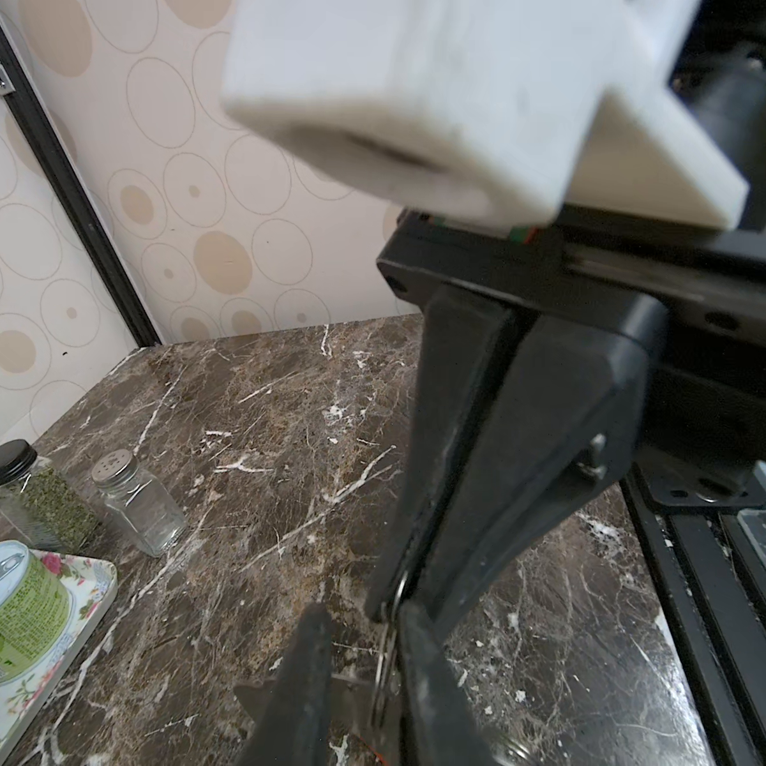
<question>Which half of the photo should I crop off to remove the part of the floral tray near x=7, y=706, right or left?</question>
<answer>left</answer>
<question>As a diptych made by cutting this image in two, which panel shows the dark-lidded jar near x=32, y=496, right or left?</question>
<answer>left</answer>
<question>Suppose the lens faces south horizontally: is the dark-lidded jar more to the east or west of the image centre?</question>
<answer>east</answer>
